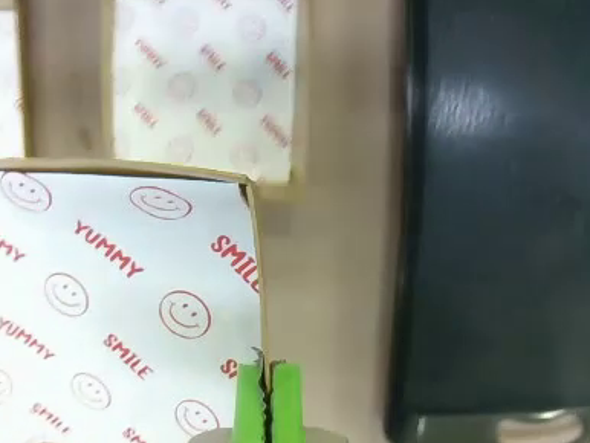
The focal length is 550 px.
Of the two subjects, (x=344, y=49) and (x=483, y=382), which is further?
(x=483, y=382)

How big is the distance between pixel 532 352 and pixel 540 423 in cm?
7.7

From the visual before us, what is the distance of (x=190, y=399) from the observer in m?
0.17

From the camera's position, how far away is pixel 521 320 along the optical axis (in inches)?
16.16

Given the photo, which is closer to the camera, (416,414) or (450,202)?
(450,202)

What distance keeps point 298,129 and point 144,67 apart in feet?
0.38

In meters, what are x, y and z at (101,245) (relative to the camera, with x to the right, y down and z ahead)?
(-0.053, 0.006, 0.147)

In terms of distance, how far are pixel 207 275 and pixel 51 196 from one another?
0.05m

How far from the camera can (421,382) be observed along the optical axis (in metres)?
0.43

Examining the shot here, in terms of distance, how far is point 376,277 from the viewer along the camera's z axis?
408 millimetres

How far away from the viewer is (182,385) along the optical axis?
169 millimetres

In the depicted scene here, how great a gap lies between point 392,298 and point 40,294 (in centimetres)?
29.8

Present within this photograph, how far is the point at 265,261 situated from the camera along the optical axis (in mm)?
406

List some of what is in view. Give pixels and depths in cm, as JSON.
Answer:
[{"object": "box", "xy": [80, 312], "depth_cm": 16.0}]

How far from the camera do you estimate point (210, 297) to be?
152mm

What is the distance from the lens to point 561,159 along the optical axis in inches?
14.66

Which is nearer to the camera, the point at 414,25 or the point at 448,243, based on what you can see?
the point at 414,25

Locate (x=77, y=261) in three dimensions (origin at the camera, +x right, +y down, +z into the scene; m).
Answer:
(-0.062, 0.011, 0.151)
